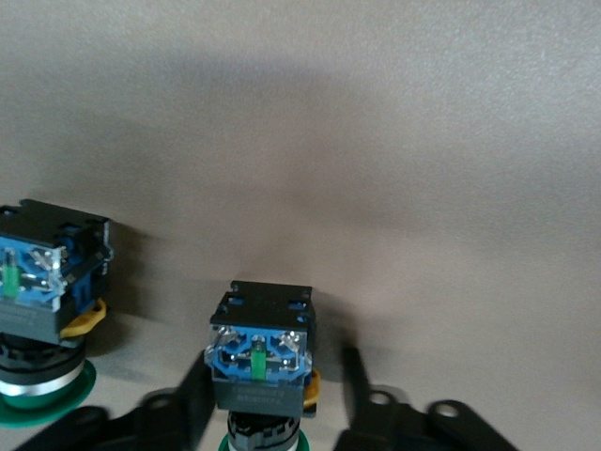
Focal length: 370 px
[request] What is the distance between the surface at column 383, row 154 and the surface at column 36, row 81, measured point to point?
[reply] 4.7 inches
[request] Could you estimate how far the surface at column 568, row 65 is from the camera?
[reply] 4.2 inches
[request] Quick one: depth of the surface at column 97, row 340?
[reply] 6.4 inches
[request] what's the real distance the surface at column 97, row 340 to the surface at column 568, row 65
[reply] 8.1 inches
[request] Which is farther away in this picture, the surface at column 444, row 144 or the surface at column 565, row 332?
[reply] The surface at column 565, row 332
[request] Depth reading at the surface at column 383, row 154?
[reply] 4.8 inches
